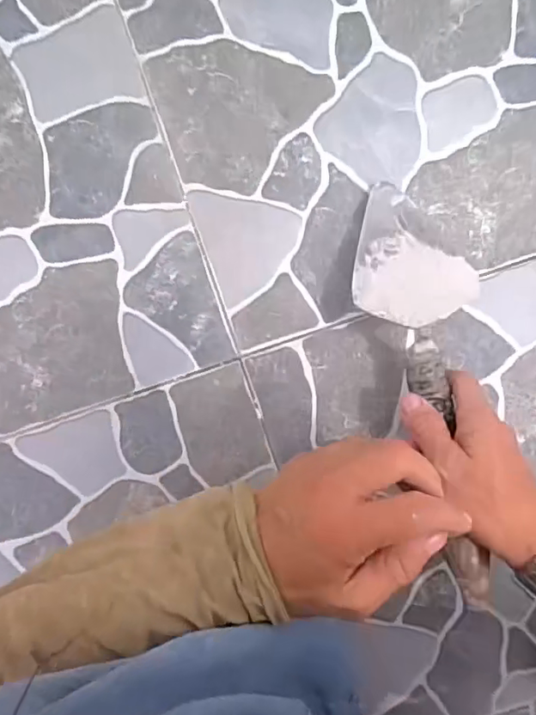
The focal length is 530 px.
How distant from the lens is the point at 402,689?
1.635 ft

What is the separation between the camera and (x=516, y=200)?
444 mm

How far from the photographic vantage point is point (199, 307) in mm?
449

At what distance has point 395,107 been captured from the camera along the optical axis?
43.4 cm

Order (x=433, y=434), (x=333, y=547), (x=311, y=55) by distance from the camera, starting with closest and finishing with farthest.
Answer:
(x=333, y=547) → (x=433, y=434) → (x=311, y=55)

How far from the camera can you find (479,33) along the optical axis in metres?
0.430

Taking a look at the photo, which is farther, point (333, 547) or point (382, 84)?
point (382, 84)

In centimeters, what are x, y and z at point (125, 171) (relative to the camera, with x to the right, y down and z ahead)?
(-11.7, -15.3, 43.6)

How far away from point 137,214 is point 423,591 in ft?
1.374

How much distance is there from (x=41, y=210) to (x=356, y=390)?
0.305m

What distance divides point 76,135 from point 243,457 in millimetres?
303

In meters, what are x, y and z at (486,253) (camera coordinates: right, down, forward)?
(0.186, -0.089, 0.449)

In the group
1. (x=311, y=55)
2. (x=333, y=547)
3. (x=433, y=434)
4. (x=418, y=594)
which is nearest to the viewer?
(x=333, y=547)

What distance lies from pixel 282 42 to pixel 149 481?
1.256 ft

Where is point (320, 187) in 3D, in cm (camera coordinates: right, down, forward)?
(4.4, -14.1, 44.0)

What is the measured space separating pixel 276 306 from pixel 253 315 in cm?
2.1

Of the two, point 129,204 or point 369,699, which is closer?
point 129,204

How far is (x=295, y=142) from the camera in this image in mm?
436

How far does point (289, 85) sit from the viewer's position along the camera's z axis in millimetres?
431

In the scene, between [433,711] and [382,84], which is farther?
[433,711]

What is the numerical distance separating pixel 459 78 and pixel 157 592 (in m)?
0.440

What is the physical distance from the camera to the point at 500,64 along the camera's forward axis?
433 mm

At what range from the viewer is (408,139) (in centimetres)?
43.6
